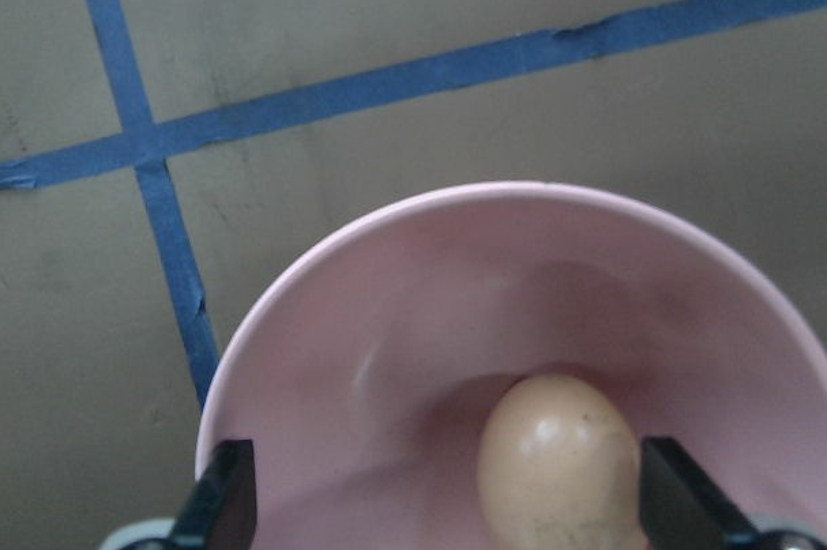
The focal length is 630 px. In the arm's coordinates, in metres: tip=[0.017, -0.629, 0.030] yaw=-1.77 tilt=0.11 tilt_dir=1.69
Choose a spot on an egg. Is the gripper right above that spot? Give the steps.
Egg: at (560, 456)
Where the gripper would land: (445, 417)
Error right in the picture ≈ 0.027 m
Error up in the picture ≈ 0.006 m, ignoring height (the point only appears below the landing spot because of the viewpoint)
Picture right, in the arm's axes = (cos(yaw), sin(yaw)) = (cos(-1.77), sin(-1.77)) = (-0.198, -0.980)
Picture up, in the arm's axes = (-sin(yaw), cos(yaw)) = (0.980, -0.198)
Move = error right × picture right + error up × picture up = 0.027 × (-0.198, -0.980) + 0.006 × (0.980, -0.198) = (0.001, -0.028) m
New position = tip + move = (0.017, -0.629) + (0.001, -0.028) = (0.018, -0.657) m
Length of the move = √(0.001² + (-0.028)²) = 0.028 m
Lined up (within 0.02 m)? 0.028 ≥ 0.02, so no
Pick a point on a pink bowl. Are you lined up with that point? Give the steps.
Pink bowl: at (363, 266)
Where the gripper would land: (445, 417)
Error right in the picture ≈ -0.019 m
Error up in the picture ≈ 0.050 m
Picture right, in the arm's axes = (cos(yaw), sin(yaw)) = (cos(-1.77), sin(-1.77)) = (-0.198, -0.980)
Picture up, in the arm's axes = (-sin(yaw), cos(yaw)) = (0.980, -0.198)
Move = error right × picture right + error up × picture up = -0.019 × (-0.198, -0.980) + 0.050 × (0.980, -0.198) = (0.053, 0.009) m
New position = tip + move = (0.017, -0.629) + (0.053, 0.009) = (0.070, -0.620) m
Length of the move = √(0.053² + 0.009²) = 0.054 m
Lined up (within 0.02 m)? 0.054 ≥ 0.02, so no
